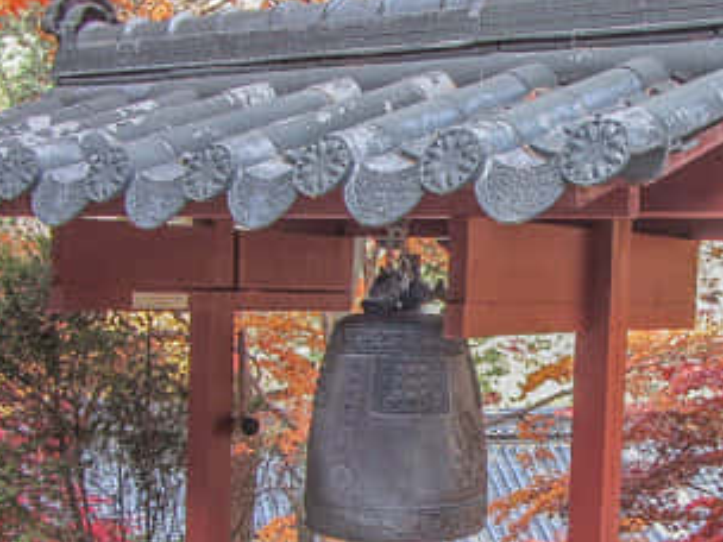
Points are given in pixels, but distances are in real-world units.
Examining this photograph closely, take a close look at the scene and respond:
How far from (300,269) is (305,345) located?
296cm

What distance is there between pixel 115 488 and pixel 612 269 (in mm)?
4046

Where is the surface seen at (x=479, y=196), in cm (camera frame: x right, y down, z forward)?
(23, -15, 206)

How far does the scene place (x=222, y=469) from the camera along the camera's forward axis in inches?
178

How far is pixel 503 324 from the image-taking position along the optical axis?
121 inches

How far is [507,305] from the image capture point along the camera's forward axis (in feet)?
10.2

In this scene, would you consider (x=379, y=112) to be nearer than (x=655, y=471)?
Yes

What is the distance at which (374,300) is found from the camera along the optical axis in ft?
11.7

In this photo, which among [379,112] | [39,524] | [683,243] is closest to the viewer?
[379,112]

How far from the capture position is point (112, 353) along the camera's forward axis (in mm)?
5927

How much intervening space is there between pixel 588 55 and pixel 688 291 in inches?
61.2

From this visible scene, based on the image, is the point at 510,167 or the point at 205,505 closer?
the point at 510,167

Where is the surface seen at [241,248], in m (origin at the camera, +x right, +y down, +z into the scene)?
(-0.48, -0.08, 4.40)

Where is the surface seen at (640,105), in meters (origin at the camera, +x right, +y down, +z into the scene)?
(0.60, -0.35, 2.21)

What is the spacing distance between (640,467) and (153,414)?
3465mm

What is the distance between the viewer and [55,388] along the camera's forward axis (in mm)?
5803

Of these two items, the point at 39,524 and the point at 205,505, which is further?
the point at 39,524

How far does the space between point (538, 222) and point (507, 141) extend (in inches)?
44.5

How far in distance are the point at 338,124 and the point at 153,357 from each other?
359 centimetres

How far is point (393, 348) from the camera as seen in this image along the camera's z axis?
3.46 metres

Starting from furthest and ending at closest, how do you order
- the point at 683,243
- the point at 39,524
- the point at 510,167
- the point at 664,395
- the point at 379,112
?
1. the point at 664,395
2. the point at 39,524
3. the point at 683,243
4. the point at 379,112
5. the point at 510,167

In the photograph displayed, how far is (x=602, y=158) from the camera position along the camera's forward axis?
6.66 ft

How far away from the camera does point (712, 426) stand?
7068 mm
